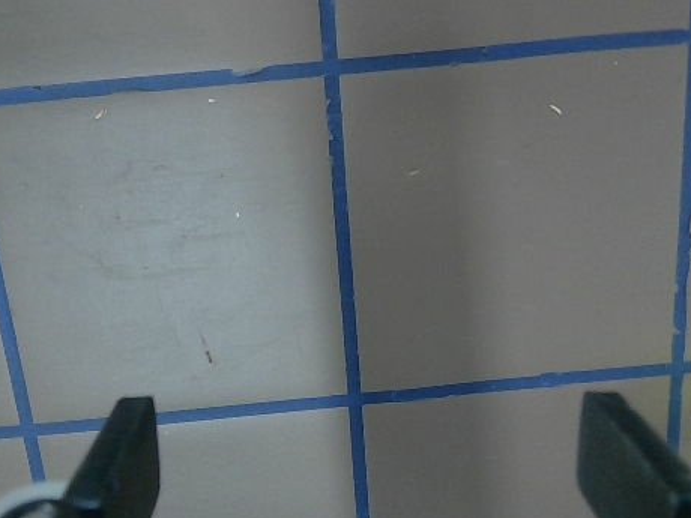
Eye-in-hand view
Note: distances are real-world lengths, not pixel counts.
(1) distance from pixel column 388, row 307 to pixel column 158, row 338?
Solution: 0.163m
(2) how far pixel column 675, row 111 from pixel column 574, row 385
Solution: 0.205m
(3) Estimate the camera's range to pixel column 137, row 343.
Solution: 0.492m
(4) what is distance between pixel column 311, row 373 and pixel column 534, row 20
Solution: 0.282m
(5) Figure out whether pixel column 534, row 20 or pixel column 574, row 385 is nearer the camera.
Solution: pixel column 534, row 20
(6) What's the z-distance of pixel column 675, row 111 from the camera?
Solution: 0.473m
